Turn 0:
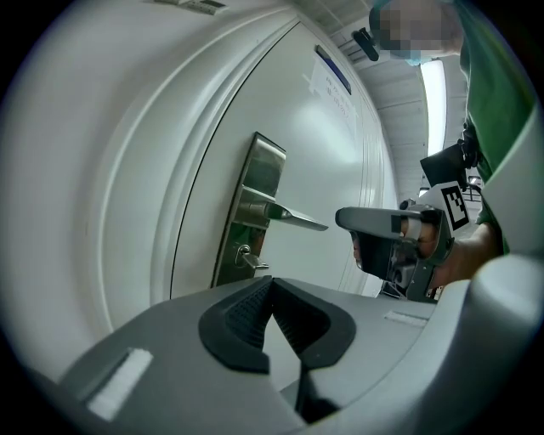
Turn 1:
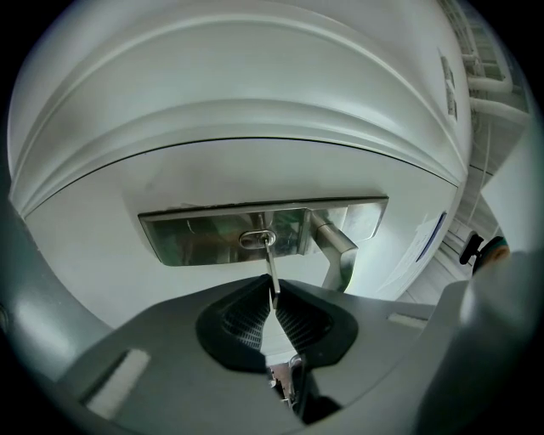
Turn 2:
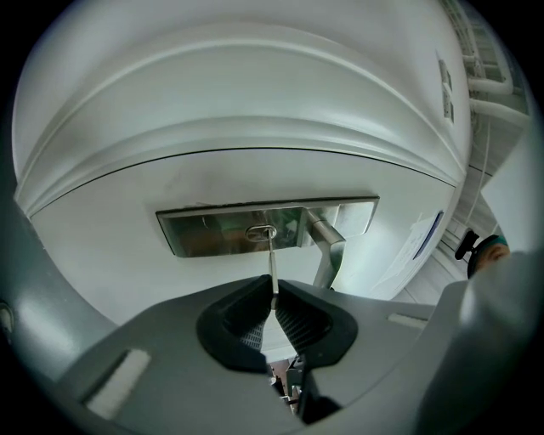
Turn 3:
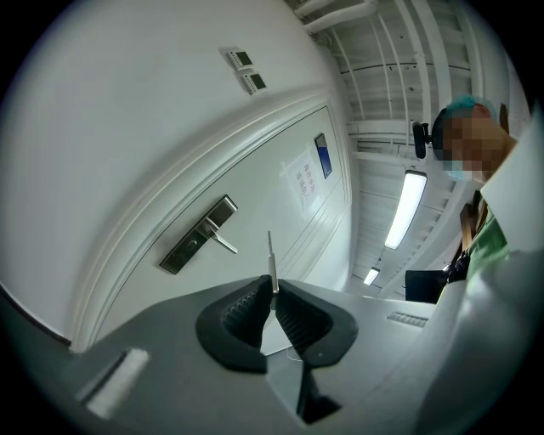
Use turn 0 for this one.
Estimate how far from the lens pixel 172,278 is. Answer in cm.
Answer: Estimated at 13.2 cm.
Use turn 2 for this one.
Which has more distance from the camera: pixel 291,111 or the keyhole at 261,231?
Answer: The more distant is the keyhole at 261,231.
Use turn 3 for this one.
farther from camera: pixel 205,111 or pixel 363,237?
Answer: The farther one is pixel 363,237.
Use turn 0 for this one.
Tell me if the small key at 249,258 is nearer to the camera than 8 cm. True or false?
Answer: false
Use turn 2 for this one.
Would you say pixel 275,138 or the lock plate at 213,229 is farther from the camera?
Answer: The lock plate at 213,229 lies farther out.
